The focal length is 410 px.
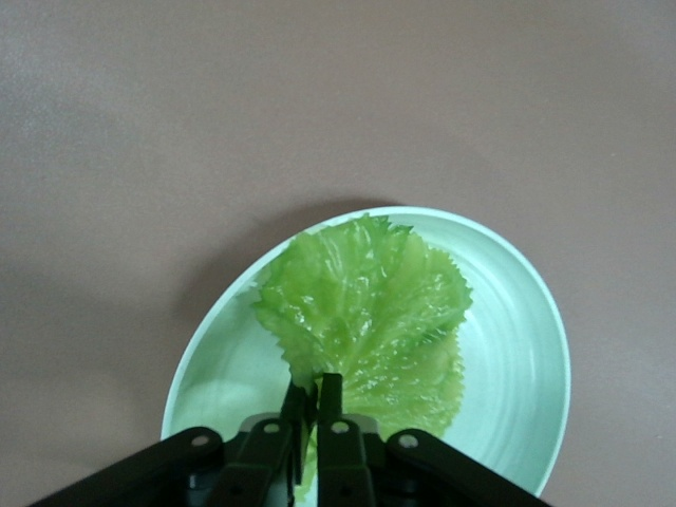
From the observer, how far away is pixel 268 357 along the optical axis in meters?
0.184

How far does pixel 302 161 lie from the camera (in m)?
0.183

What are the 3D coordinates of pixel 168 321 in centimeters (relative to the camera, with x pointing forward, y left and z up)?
(17.5, 7.4, -2.7)

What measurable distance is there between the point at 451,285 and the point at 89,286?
0.151 meters

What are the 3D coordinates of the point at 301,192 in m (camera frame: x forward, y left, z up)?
(0.185, 0.018, 0.029)

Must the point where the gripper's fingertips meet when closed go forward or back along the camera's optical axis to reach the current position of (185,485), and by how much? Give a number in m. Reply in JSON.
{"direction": "back", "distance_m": 0.061}

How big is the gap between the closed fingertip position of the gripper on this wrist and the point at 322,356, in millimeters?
26

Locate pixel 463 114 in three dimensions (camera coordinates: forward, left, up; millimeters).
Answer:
(204, -61, 72)

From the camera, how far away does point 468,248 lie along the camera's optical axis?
19.2 centimetres

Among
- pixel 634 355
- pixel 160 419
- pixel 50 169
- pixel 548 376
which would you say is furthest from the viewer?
pixel 634 355

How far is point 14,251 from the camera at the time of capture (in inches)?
6.11

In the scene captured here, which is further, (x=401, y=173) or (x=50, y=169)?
(x=401, y=173)

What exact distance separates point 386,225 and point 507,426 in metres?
0.139

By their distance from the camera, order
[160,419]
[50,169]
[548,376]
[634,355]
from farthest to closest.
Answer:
1. [634,355]
2. [548,376]
3. [160,419]
4. [50,169]

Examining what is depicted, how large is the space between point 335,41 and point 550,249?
15.9cm

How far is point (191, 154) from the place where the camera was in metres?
0.170

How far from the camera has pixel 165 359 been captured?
0.579ft

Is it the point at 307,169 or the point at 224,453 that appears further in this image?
the point at 307,169

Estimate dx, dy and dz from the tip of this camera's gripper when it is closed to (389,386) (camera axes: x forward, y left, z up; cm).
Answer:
(0.6, -3.0, 0.9)

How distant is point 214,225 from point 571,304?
0.205 metres

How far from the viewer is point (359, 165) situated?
0.627 ft

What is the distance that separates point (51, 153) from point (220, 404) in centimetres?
12.1

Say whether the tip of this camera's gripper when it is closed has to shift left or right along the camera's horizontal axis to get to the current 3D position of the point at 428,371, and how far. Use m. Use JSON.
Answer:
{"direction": "right", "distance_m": 0.048}

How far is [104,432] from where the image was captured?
172 mm

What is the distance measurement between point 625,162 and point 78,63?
28.0 centimetres

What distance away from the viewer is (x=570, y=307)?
23.9cm

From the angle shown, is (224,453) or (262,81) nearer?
(224,453)
